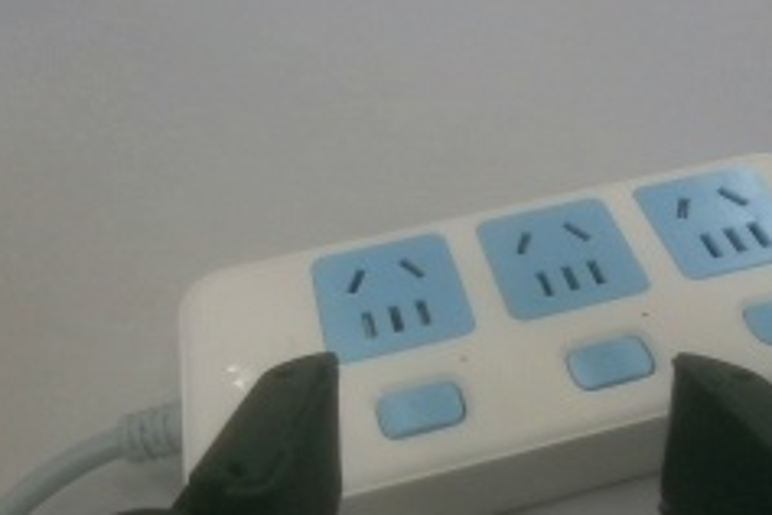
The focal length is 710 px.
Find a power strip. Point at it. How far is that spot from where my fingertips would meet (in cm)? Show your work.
Where the fingertips would meet: pixel (497, 399), depth ≈ 11.2 cm
Power strip: pixel (503, 317), depth ≈ 16.1 cm
Forward = object depth - fingertip depth = 16.1 - 11.2 = 4.9 cm
Right of the fingertips ≈ 0.5 cm
Down from the fingertips ≈ -1.6 cm
Straight-line distance = √(forward² + right² + down²) = √(4.9² + 0.5² + (-1.6)²) = 5.2 cm
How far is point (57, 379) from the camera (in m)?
0.196
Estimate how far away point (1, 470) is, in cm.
18.0
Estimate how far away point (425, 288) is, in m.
0.168
